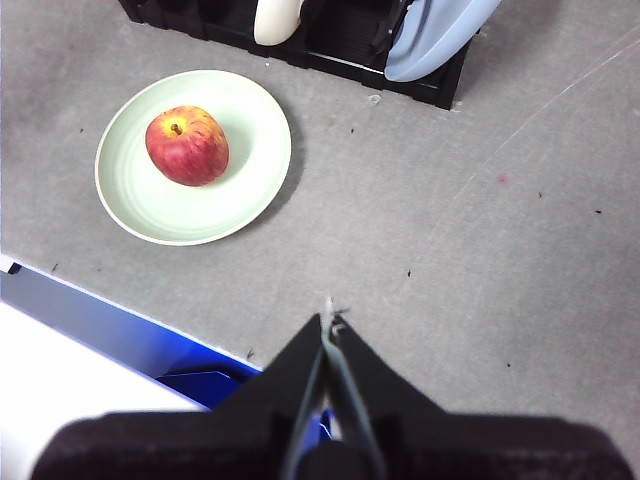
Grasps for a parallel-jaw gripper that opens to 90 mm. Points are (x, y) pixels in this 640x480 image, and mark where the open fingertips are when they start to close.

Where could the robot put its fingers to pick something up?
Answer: [[150, 175], [230, 124]]

